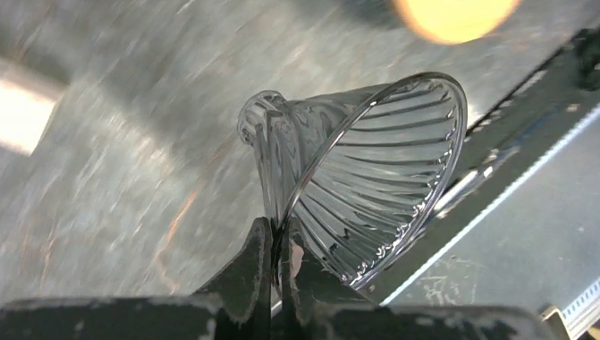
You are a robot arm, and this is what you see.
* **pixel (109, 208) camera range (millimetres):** 329
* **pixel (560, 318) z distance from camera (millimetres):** 689
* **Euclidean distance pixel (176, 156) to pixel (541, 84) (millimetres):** 437
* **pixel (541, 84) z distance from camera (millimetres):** 482
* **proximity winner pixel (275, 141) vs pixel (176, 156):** pixel (275, 141)
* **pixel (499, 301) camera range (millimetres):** 611
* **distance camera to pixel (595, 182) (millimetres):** 598
